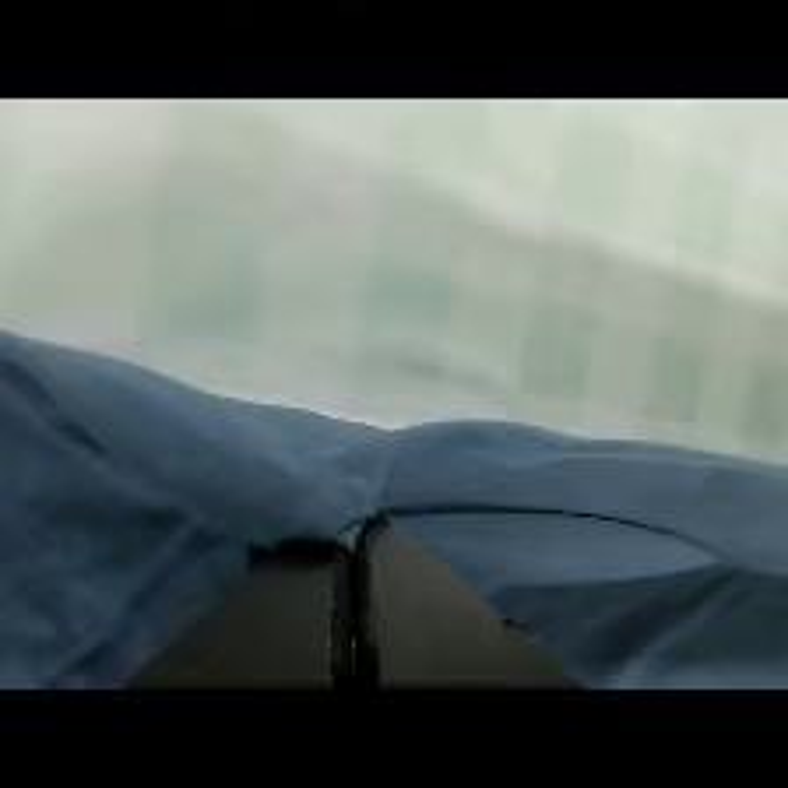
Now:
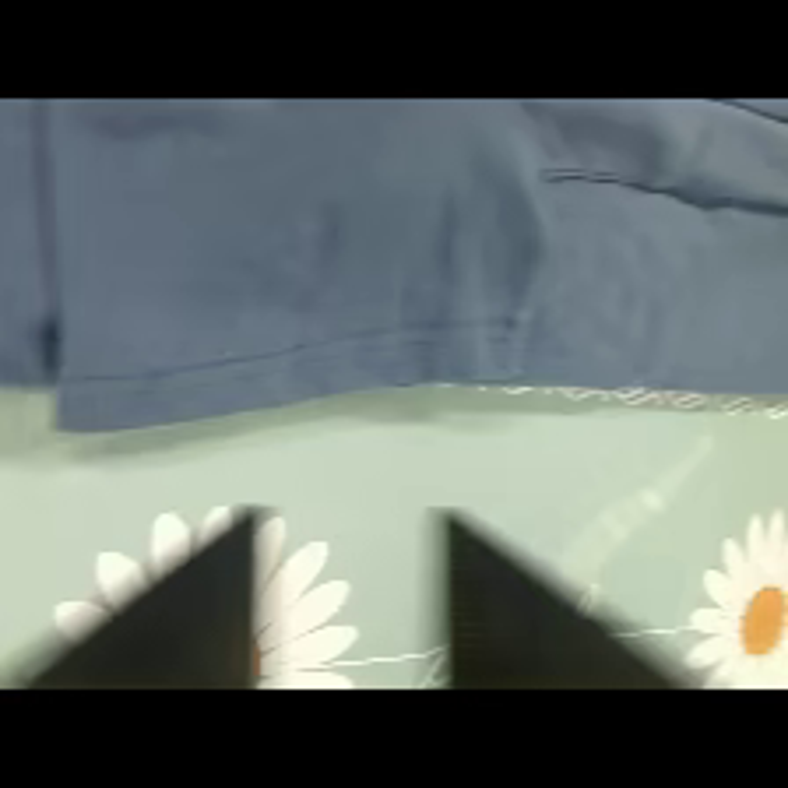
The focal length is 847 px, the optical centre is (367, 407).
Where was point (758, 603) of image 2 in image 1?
out of view
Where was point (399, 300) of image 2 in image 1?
out of view
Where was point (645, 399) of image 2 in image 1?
out of view
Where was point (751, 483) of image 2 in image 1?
out of view
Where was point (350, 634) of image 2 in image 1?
out of view
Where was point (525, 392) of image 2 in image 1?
out of view
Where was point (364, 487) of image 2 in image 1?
out of view
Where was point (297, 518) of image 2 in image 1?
out of view
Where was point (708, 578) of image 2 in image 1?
out of view
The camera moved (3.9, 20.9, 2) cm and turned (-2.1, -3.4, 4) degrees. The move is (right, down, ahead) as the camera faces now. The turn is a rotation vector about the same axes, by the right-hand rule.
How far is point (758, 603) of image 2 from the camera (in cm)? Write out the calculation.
Same point in image 1: out of view, so can't triangulate
Depth by eye: about 45.0 cm
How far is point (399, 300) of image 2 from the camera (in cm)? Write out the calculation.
Same point in image 1: out of view, so can't triangulate
Depth by eye: about 32.2 cm
